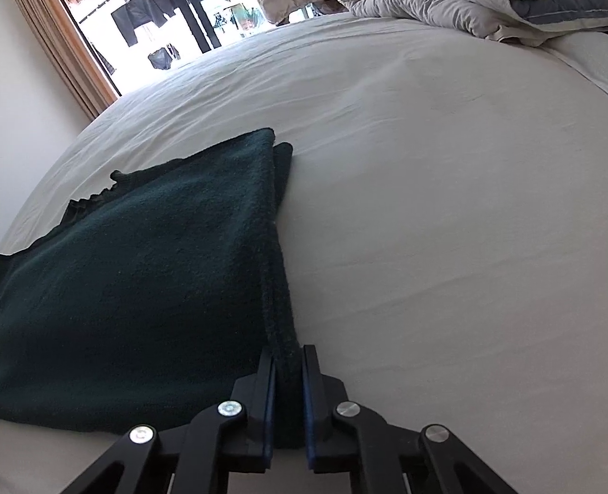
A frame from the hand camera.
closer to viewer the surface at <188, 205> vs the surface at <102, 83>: the surface at <188, 205>
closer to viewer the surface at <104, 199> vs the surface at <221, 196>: the surface at <221, 196>
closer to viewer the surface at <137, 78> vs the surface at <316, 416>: the surface at <316, 416>
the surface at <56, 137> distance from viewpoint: 52.3 in
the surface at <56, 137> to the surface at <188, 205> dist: 81.6 in
